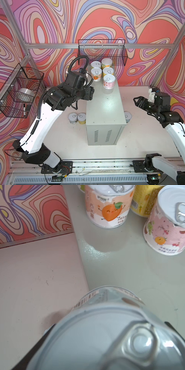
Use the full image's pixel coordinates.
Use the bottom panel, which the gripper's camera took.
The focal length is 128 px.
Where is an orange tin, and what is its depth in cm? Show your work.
Position in the image: (109, 196)
Endpoints: (85, 194), (134, 191)
Apparent size = sqrt((134 - 85)^2 + (194 - 191)^2) = 49 px
True size: about 6.8 cm
Depth = focal length * true size / apparent size = 128 * 6.8 / 49 = 17.8 cm
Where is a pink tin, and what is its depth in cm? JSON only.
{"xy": [175, 222], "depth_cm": 15.1}
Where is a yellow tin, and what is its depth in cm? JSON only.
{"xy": [148, 191], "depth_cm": 19.3}
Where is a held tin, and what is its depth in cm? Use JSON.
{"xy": [108, 325], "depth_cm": 6.0}
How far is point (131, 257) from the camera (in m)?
0.197
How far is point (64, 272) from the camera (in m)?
0.541
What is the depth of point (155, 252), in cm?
20.4
